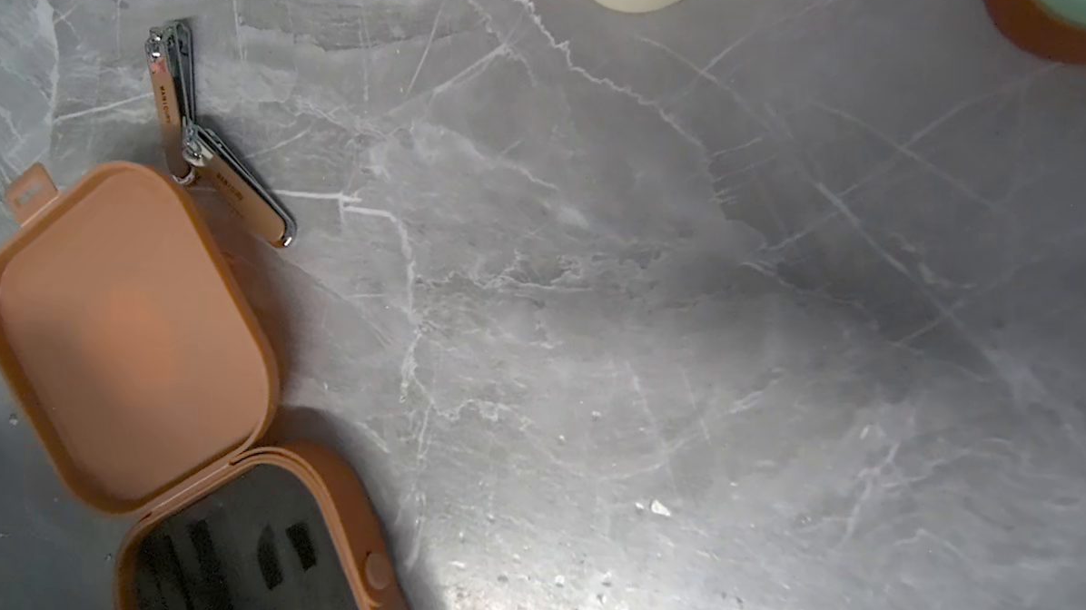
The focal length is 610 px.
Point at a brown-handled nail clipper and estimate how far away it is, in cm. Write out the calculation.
Position in the image: (194, 151)
Edges: (147, 41), (249, 227)
Span in the image = √((249 − 147)² + (227 − 41)²) = 212 px
True span ≈ 8.0 cm
Depth = focal length × true span / span in the image = 610 × 8.0 / 212 = 23.0 cm
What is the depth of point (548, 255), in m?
0.201
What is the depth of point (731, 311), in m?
0.185
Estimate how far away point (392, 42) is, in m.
0.216
